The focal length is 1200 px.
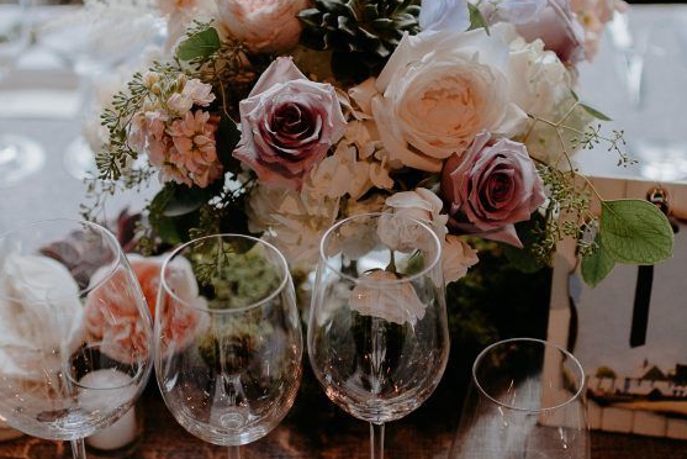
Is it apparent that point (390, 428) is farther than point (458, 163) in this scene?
Yes

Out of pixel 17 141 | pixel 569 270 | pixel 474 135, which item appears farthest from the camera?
pixel 17 141

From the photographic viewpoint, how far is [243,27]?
3.09 ft

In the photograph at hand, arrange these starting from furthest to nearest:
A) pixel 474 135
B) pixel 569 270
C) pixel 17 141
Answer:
pixel 17 141
pixel 569 270
pixel 474 135

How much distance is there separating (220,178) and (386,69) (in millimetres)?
164

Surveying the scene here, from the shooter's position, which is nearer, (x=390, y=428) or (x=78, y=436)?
(x=78, y=436)

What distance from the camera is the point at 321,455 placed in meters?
1.11

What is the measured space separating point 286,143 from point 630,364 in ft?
1.40

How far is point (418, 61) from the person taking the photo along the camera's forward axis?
90cm

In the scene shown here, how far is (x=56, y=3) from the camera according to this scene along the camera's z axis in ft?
4.86

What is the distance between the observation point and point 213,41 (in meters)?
0.96

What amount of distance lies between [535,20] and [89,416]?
1.60ft

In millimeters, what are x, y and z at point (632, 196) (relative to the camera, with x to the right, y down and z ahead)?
(250, -29, 1051)

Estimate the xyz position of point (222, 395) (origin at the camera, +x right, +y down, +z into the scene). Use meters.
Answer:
(-0.09, 0.12, 0.90)

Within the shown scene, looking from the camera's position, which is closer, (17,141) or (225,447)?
(225,447)

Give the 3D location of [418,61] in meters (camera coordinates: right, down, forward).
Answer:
(0.06, -0.13, 0.90)

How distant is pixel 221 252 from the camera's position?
943 millimetres

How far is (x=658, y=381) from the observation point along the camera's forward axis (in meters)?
1.10

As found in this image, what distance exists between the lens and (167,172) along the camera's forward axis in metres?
0.94

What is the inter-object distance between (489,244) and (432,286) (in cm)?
32

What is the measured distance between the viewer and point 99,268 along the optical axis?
3.12 ft

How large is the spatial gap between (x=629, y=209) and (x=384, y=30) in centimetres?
25

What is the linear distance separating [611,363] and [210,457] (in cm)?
38
